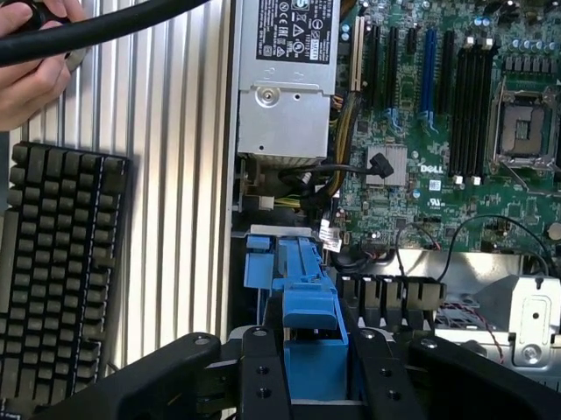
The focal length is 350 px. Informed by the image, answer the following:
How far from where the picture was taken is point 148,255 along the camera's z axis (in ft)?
1.377

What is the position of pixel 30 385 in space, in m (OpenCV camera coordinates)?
(-0.284, 0.195, 0.388)

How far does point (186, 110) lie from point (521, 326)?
41.8 centimetres

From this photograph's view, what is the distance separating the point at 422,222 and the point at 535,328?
0.481 ft

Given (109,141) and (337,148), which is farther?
(109,141)

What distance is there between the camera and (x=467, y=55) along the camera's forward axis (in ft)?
1.251

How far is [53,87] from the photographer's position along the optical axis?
361mm

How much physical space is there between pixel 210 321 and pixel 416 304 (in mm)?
236

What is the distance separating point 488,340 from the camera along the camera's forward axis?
1.070 feet

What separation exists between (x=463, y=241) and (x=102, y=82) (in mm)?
465

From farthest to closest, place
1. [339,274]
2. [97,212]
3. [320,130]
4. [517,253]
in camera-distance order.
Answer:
[517,253] > [97,212] > [339,274] > [320,130]

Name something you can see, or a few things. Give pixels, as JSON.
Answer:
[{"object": "disk", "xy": [309, 293]}]

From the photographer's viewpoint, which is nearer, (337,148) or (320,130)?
(320,130)

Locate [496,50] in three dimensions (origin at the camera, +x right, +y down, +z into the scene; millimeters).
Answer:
(240, -182, 379)

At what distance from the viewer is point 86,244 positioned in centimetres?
38.2

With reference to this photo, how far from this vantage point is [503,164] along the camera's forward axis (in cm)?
39.0

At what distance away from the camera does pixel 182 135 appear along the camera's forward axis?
40.8cm

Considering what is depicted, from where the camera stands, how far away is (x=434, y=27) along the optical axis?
38.3cm
